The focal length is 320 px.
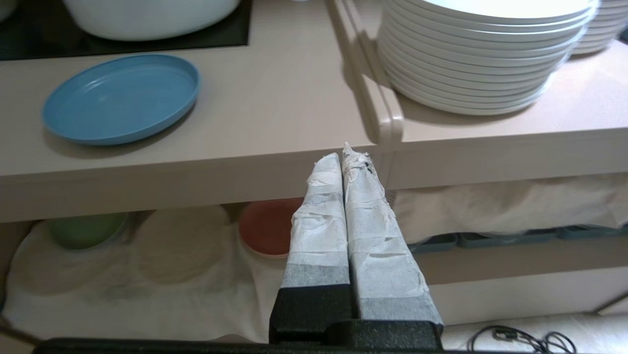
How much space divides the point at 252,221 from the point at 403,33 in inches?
21.99

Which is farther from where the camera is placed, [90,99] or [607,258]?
[607,258]

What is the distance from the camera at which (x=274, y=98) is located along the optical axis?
1.382 feet

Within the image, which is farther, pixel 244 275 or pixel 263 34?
pixel 244 275

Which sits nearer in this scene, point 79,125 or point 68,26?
point 79,125

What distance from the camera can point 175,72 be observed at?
45.1cm

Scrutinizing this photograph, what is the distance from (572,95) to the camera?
400mm

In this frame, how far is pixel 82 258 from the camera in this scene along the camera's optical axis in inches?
29.24

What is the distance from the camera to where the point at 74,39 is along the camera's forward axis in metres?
0.528

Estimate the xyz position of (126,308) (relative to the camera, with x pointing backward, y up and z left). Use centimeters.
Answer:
(-70.2, -29.2, 42.3)

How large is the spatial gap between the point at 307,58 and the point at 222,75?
0.429 feet

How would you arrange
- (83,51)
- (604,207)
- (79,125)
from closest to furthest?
1. (79,125)
2. (83,51)
3. (604,207)

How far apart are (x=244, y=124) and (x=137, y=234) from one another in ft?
1.864

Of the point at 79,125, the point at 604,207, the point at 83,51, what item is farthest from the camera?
the point at 604,207

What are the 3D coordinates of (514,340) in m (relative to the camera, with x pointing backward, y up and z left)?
(-1.020, -0.531, -0.650)

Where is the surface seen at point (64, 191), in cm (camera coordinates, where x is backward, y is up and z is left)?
(-36.6, -1.5, 29.4)

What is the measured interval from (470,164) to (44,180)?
1.613ft

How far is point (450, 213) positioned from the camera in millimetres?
677

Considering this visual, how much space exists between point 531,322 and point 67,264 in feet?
4.517

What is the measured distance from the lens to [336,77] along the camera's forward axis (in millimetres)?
450

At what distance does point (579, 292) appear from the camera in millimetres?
884

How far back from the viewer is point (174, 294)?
0.699 m

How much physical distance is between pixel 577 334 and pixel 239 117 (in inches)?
50.59
